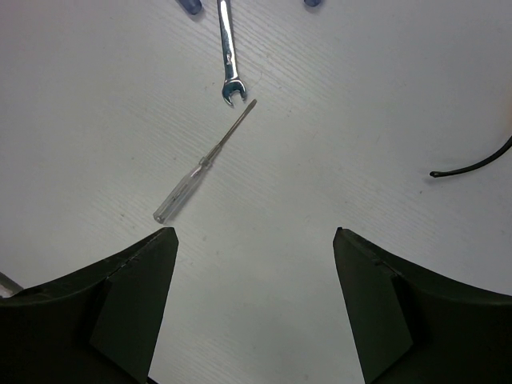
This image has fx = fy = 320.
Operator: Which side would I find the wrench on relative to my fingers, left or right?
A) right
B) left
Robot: B
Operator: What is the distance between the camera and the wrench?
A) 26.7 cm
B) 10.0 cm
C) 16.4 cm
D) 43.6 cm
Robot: A
